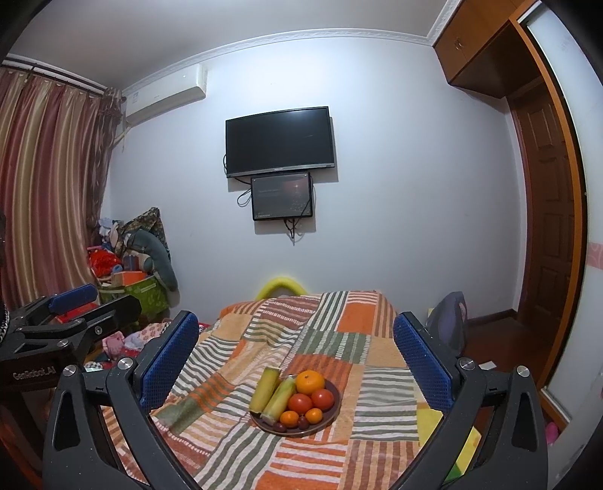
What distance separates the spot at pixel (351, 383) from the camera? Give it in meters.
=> 0.461 meters.
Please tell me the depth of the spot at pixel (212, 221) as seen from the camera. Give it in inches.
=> 62.6 inches.
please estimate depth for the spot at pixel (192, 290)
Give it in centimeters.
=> 168.9 centimeters.
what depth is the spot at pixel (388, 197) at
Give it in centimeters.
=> 142.4 centimeters.
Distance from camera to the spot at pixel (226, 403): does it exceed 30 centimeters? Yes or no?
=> Yes.
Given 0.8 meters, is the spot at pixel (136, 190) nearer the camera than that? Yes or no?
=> No.
